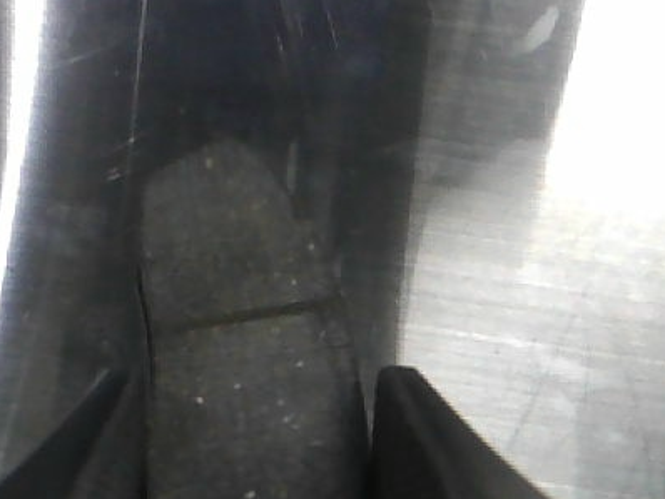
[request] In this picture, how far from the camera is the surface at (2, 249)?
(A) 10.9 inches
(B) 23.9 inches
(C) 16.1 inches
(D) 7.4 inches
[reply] (D)
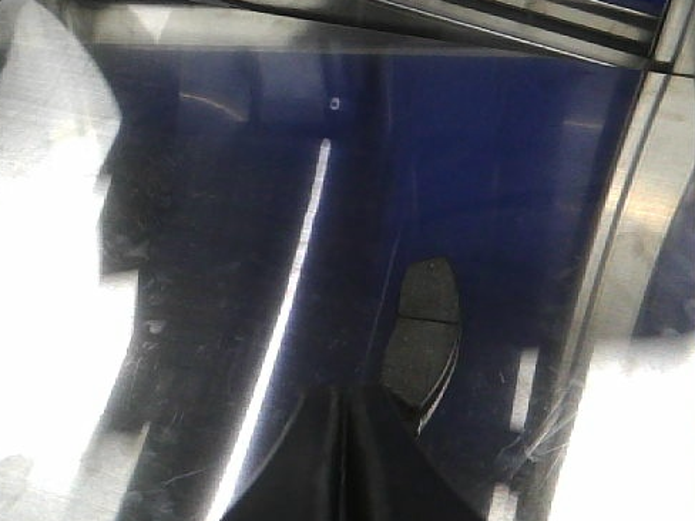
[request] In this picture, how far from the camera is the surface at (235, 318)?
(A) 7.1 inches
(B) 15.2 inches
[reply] (B)
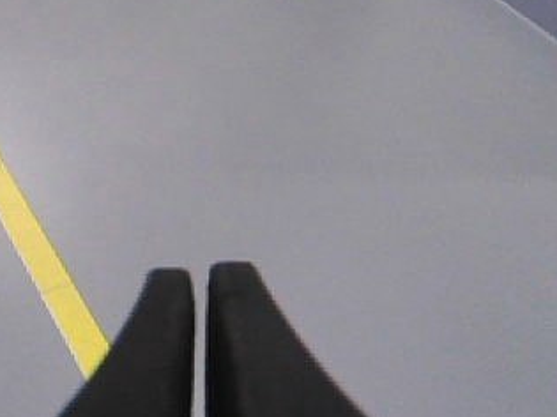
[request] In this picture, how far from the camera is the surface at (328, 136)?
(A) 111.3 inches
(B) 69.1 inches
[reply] (B)
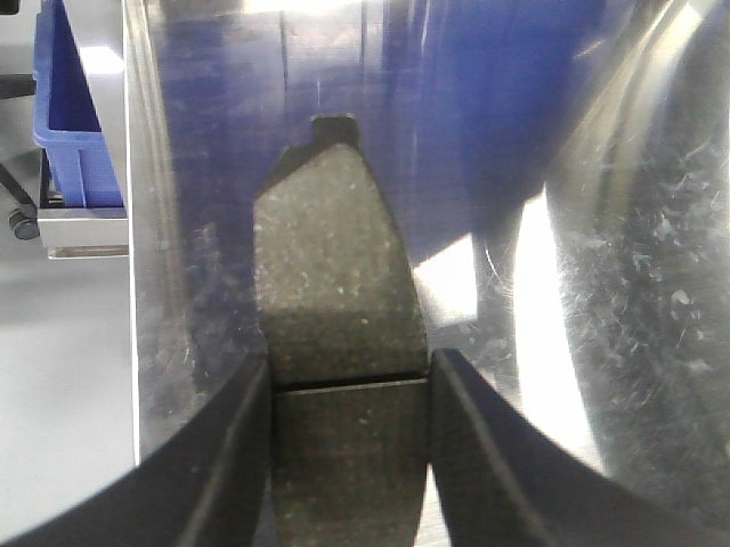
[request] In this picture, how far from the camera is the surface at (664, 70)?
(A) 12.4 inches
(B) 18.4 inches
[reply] (B)
